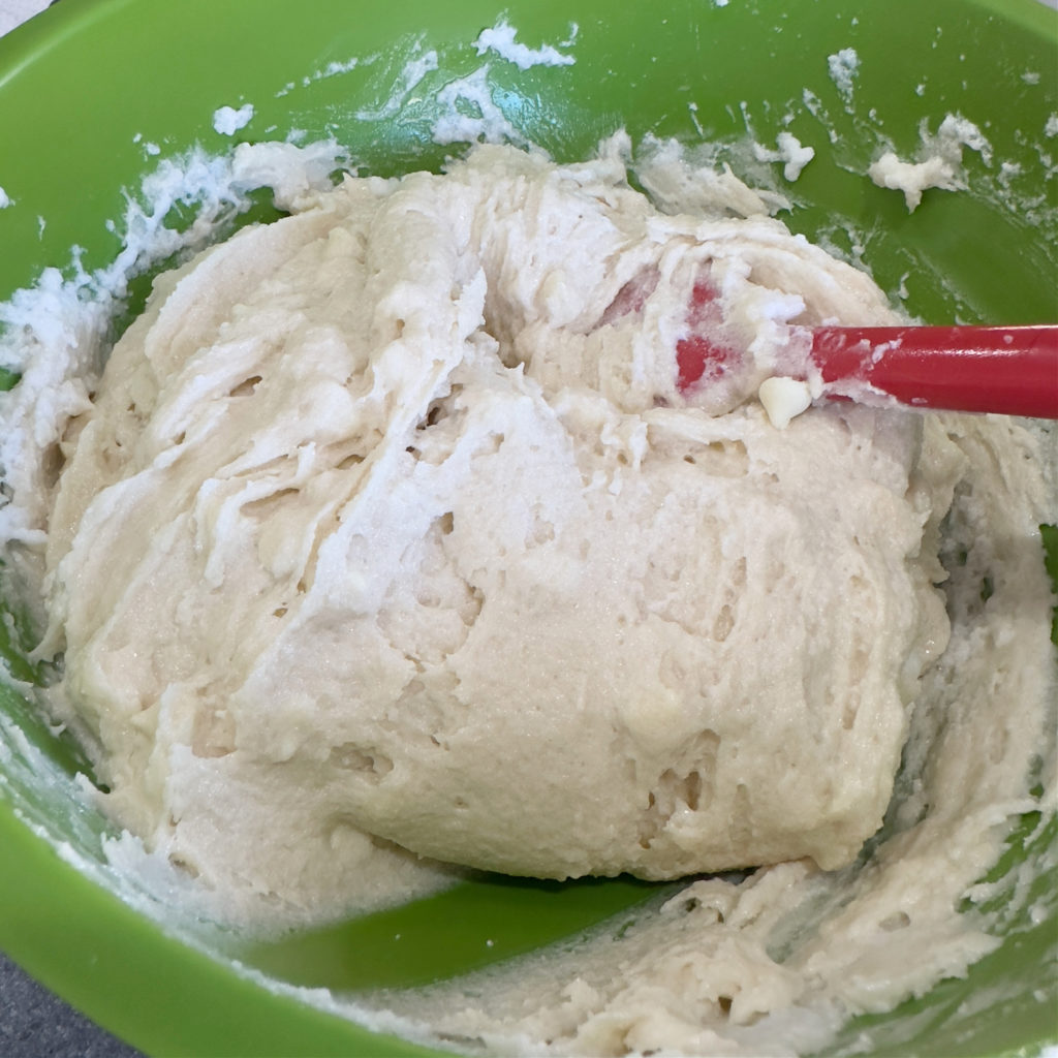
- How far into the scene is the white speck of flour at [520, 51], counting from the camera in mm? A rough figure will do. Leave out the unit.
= 364
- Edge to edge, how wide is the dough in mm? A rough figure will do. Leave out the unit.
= 188
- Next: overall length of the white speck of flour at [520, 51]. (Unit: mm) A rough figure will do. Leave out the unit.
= 25
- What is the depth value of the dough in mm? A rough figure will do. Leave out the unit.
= 304
